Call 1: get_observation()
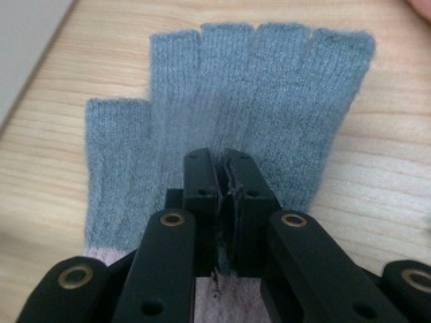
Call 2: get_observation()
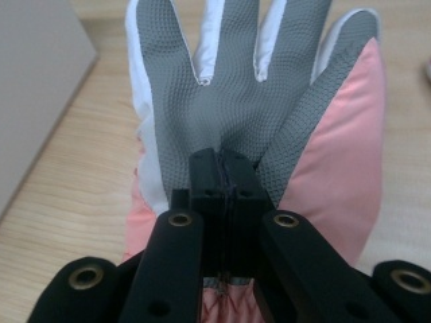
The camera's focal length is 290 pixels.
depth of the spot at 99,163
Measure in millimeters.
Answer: It's about 245 millimeters away.
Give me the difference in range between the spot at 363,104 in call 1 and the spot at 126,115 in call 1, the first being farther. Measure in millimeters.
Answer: About 36 millimeters further away.
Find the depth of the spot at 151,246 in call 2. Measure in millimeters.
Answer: Depth: 61 millimeters.
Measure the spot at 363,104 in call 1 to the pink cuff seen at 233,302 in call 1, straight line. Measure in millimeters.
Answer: Around 115 millimeters, point to point.
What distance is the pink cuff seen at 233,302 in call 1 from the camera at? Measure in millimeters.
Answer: The camera is 85 millimeters from the pink cuff seen at 233,302 in call 1.
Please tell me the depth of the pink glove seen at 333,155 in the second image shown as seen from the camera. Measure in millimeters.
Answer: Around 121 millimeters.
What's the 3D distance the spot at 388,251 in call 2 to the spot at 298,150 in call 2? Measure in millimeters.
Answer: My estimate is 107 millimeters.
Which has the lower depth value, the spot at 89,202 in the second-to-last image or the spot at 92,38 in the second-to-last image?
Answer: The spot at 89,202 in the second-to-last image is in front.
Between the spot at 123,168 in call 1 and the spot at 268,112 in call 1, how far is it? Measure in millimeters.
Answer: About 55 millimeters, straight-line.
